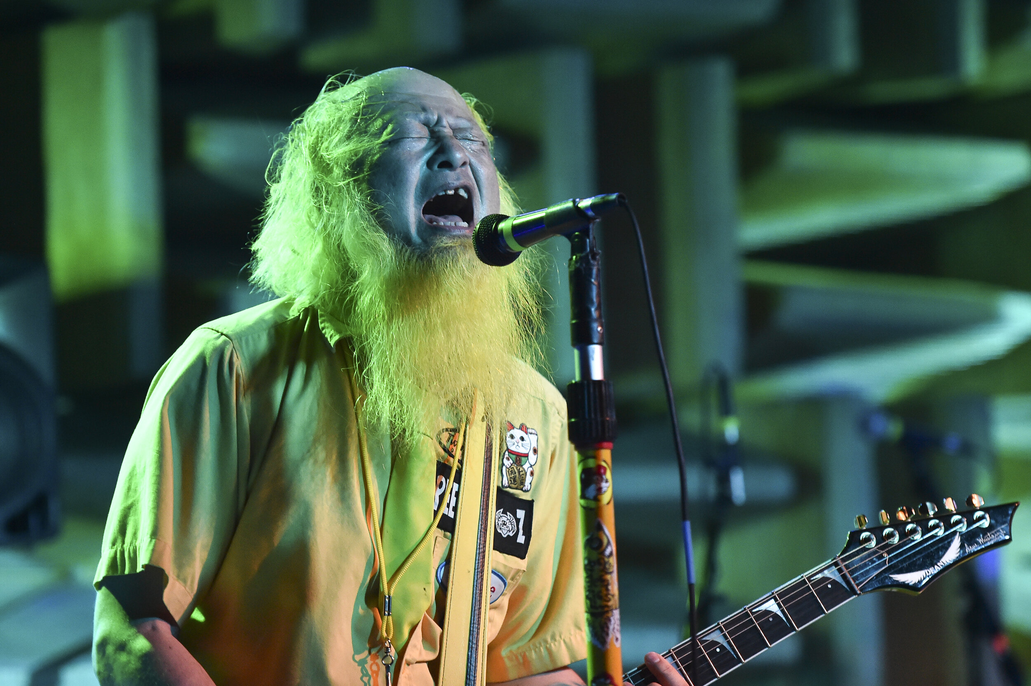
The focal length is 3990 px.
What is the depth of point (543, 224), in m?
3.904
